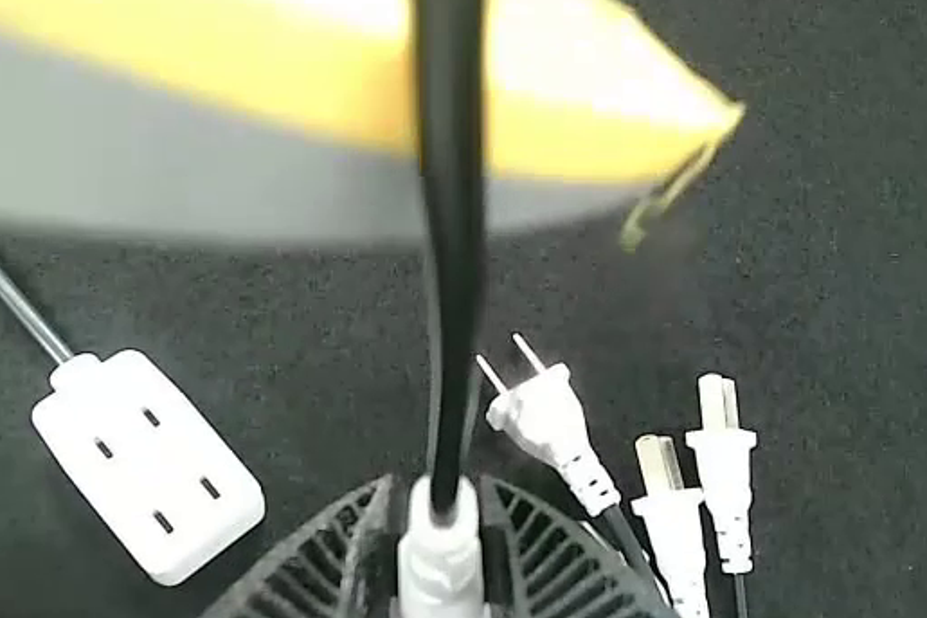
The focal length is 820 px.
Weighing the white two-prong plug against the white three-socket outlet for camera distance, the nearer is the white two-prong plug.
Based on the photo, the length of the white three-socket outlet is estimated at 55mm.
